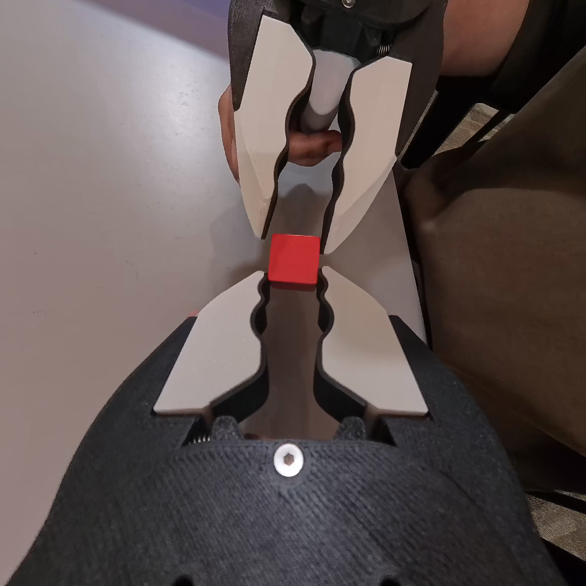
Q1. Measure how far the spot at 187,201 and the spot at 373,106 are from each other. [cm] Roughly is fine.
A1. About 15 centimeters, straight-line.

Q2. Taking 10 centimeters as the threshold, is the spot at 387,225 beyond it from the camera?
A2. Yes

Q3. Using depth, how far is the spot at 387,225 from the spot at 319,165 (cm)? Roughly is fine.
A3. Just about 9 centimeters.

